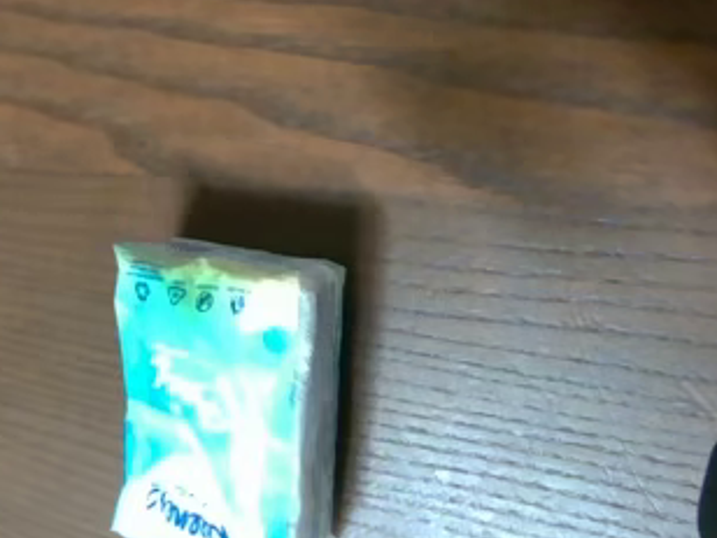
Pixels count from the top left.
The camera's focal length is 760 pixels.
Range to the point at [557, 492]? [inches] 6.6 in from the camera.
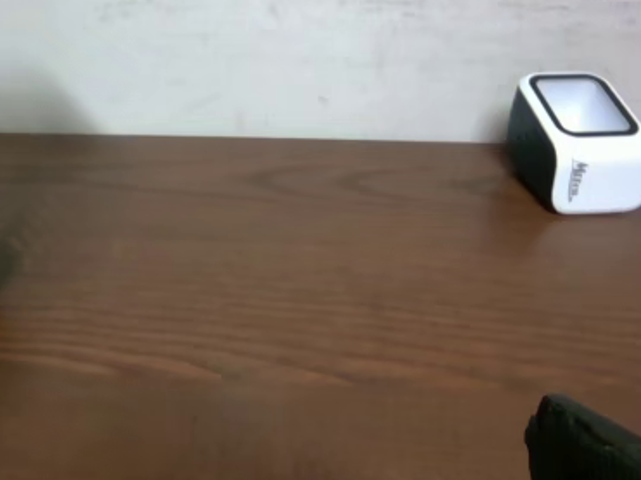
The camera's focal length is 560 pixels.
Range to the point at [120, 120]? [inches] 23.1 in from the camera.
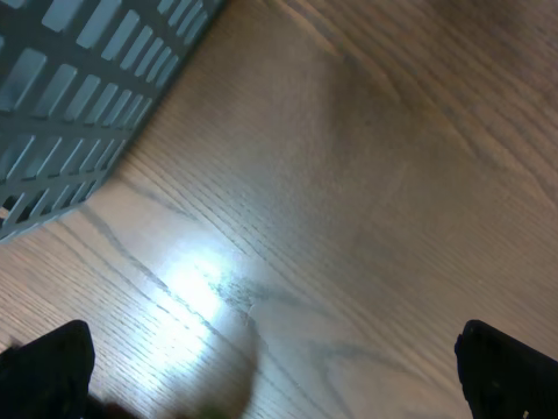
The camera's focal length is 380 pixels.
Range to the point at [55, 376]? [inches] 3.1 in from the camera.
